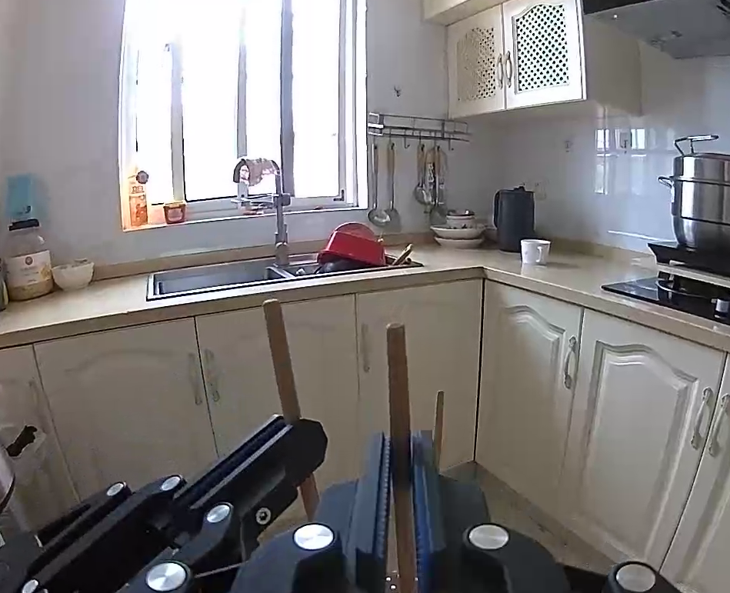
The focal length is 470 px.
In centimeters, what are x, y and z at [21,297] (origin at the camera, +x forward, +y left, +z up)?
(123.1, 109.7, 2.1)

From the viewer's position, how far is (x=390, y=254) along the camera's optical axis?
1.657 metres

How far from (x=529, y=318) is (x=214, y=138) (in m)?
1.295

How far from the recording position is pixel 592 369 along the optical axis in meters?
1.120

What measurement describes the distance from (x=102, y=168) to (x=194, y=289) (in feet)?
2.124

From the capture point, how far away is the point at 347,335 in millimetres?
1347

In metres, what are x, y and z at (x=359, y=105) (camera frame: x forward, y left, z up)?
(1.841, 0.031, 0.780)

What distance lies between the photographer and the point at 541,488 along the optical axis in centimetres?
134.7

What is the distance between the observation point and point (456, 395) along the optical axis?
5.155 feet

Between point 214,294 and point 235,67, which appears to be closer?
point 214,294

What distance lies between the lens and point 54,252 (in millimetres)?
1386

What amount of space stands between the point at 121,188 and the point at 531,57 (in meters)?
1.486

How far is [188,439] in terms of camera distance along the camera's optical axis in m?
1.187

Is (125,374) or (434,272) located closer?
(125,374)

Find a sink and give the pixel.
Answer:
[221,279]

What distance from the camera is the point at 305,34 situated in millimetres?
1782

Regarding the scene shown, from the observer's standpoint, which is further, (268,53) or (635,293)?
(268,53)

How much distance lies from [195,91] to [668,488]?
6.454 ft
